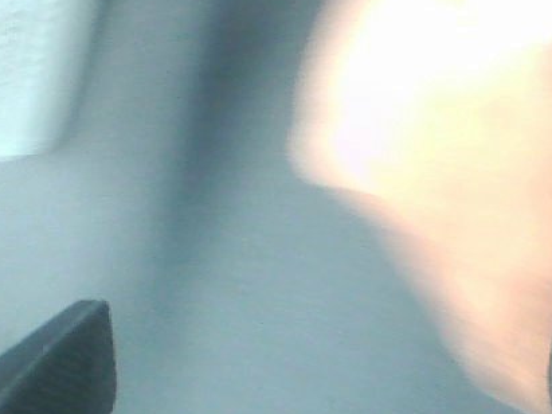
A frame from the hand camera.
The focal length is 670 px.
Query: How far do I shift left or right to line up with the blurred towel at (543, 180)? (in inches) Tell me briefly.
Result: Maybe 3.2 in to the right.
Query: the depth at the blurred towel at (543, 180)? (in inches) Answer in a sentence.
Result: It's 9.6 in away.
